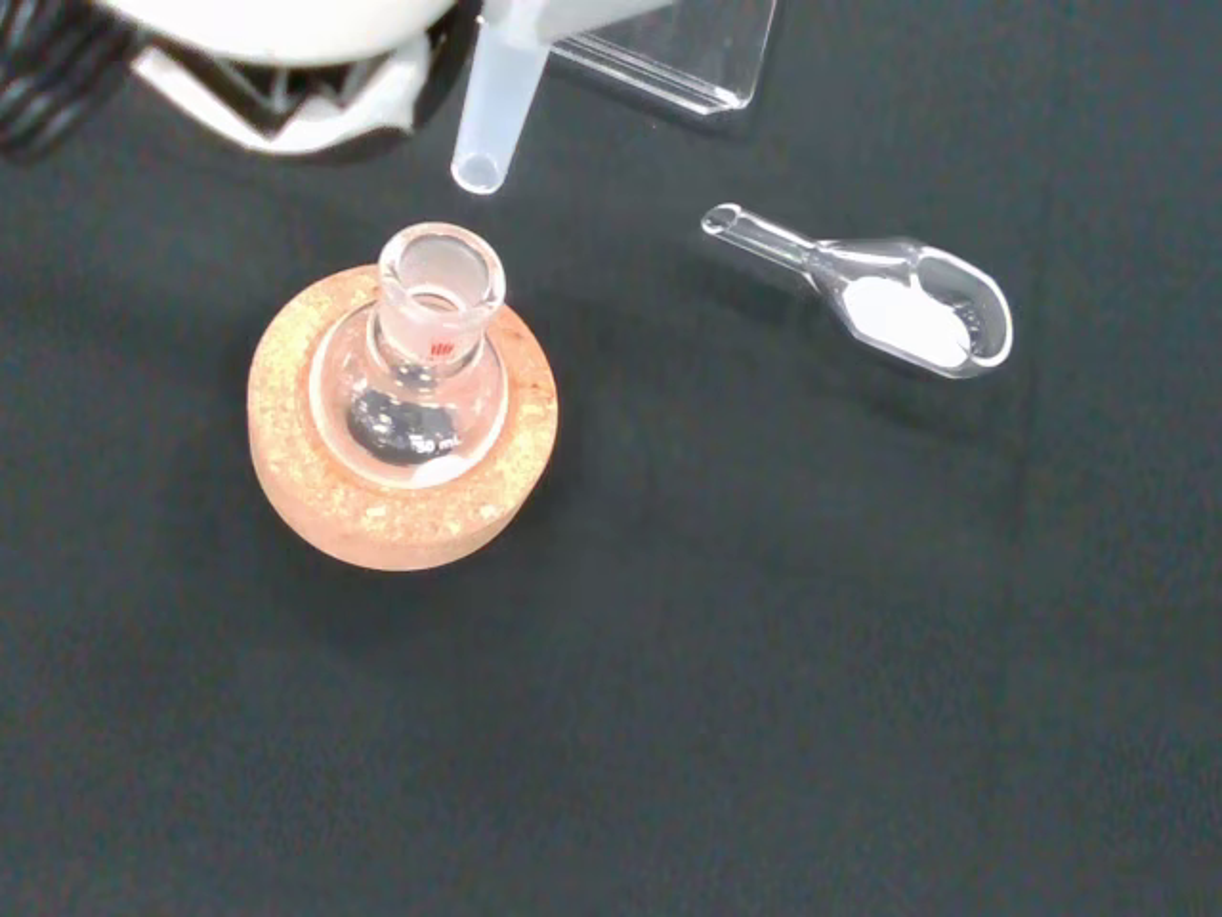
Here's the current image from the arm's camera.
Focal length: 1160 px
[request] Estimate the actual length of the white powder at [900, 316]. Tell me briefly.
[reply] close to 4.6 cm
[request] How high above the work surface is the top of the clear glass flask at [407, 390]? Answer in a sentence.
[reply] It reaches 8.9 cm.
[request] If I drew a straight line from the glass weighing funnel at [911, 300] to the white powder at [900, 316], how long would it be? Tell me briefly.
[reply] About 0.6 cm, straight-line.
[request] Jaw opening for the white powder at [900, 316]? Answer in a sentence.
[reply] I'd put it at 2.1 cm.
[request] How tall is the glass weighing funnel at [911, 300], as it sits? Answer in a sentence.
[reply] I'd say 2.3 cm.
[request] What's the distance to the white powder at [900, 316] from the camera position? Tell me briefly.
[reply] About 37.8 cm.
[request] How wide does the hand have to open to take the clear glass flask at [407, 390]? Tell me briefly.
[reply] Close to 4.5 cm.
